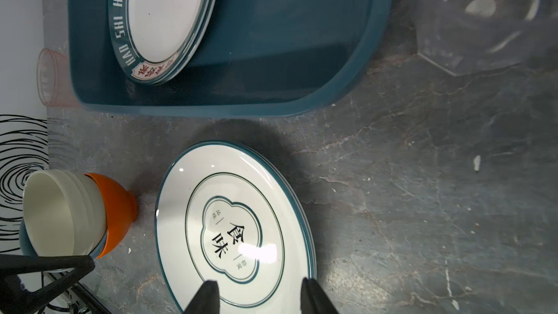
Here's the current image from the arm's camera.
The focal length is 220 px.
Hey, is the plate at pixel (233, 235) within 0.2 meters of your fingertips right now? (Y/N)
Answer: Y
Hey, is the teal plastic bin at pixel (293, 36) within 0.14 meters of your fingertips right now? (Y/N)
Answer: N
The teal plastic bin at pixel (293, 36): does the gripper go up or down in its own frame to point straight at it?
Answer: up
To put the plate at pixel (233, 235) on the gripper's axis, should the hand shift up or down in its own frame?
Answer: down
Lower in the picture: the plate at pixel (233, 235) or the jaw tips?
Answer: the jaw tips
